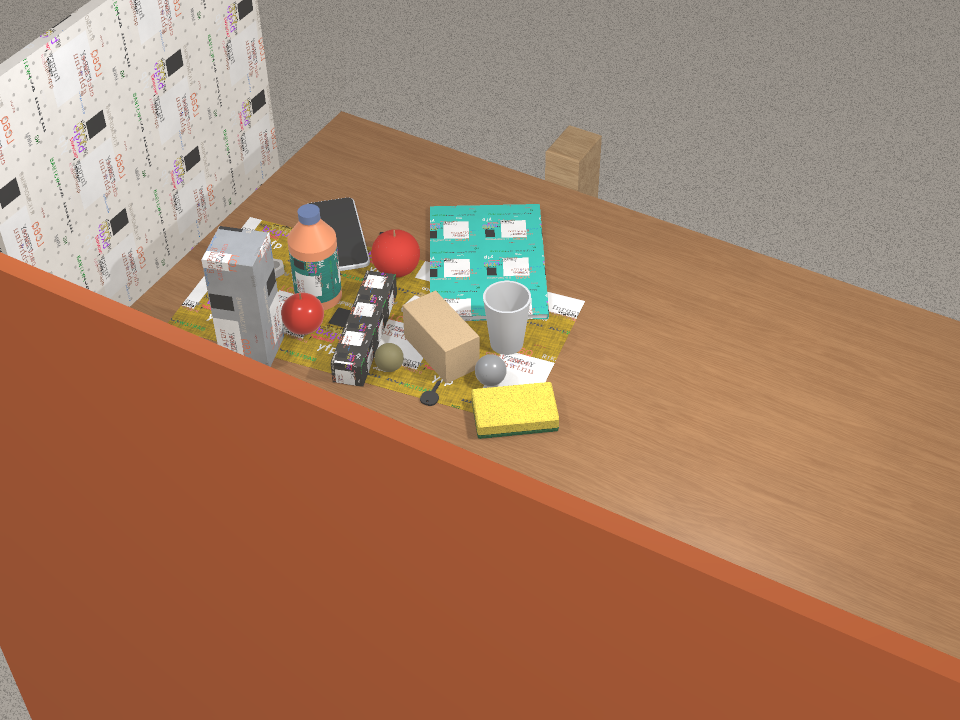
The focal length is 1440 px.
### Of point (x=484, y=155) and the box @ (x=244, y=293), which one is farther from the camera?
Point (x=484, y=155).

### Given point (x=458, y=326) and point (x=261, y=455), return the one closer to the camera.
Point (x=261, y=455).

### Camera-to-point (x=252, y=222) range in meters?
2.20 m.

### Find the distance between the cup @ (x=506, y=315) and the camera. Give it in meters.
1.92 m.

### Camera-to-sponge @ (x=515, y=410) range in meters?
1.88 m.

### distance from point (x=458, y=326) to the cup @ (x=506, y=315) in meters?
0.07 m.

